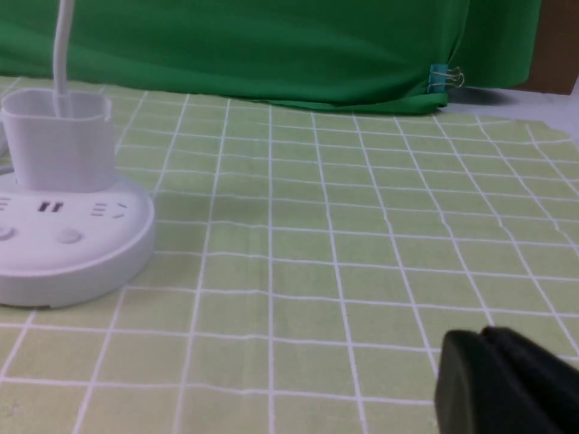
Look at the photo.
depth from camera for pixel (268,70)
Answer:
That's 62.4 centimeters.
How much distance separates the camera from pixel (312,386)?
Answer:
About 30.4 centimeters.
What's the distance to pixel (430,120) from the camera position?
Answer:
63.6 centimeters, roughly.
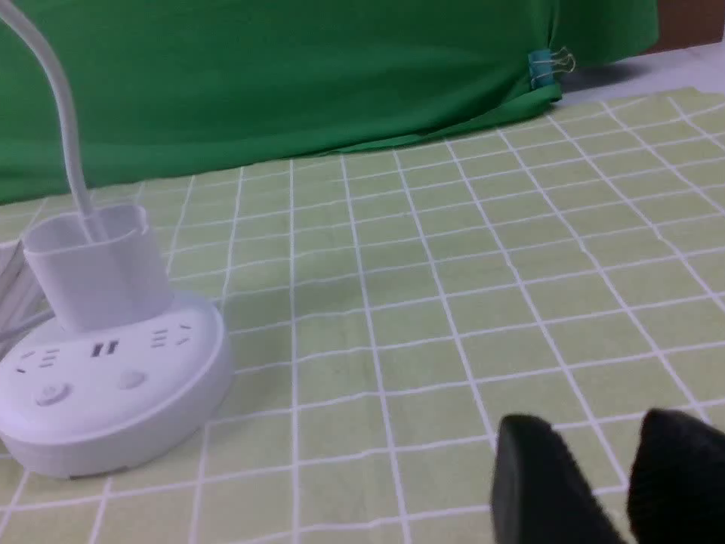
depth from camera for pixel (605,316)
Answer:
That's 40.2 centimeters.
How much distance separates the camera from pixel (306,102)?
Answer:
About 62.8 centimeters.
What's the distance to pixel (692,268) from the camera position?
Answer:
43.1 centimeters, roughly.
